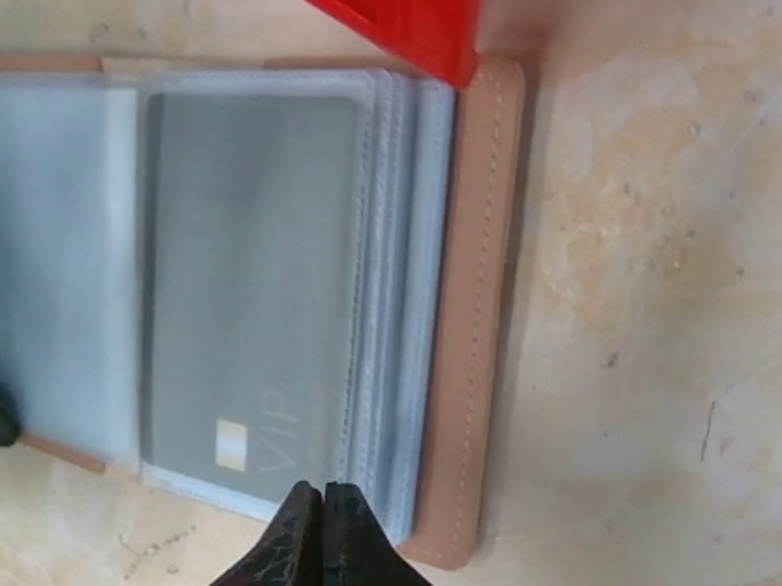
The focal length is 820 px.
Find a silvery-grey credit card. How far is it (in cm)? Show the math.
Pixel: (252, 158)
Opposite edges: (250, 494), (258, 94)
Size in pixels = √((258 - 250)² + (494 - 94)²) = 400 px
Real size ≈ 9.1 cm
Distance = focal length × real size / size in pixels = 820 × 9.1 / 400 = 18.7 cm
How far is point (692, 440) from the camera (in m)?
0.15
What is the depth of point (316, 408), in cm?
18.0
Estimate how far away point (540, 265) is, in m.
0.16
